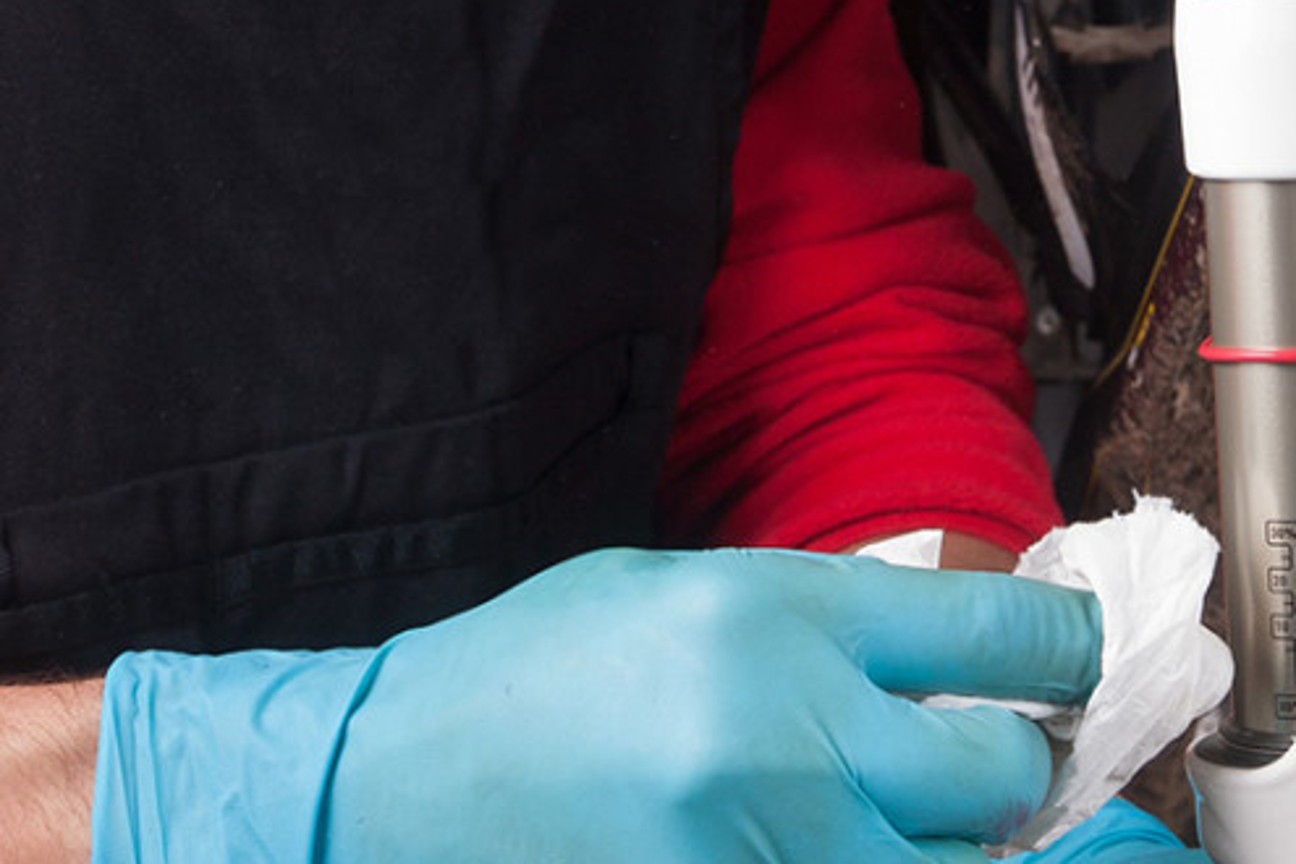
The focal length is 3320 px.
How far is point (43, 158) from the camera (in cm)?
66.7
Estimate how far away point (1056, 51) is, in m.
0.891
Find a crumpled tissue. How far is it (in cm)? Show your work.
Position in the image: (1134, 658)
Edges: (1051, 844), (1169, 501)
Apparent span = √((1169 - 1051)² + (844 - 501)²) = 363 px
Physical span ≈ 6.5 cm
Distance = focal length · physical span / apparent span = 3320 · 6.5 / 363 = 59.4 cm
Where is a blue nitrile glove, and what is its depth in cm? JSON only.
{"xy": [585, 810], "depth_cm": 58.7}
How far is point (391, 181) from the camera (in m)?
0.711
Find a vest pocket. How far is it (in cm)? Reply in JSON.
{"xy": [320, 527], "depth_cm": 71.2}
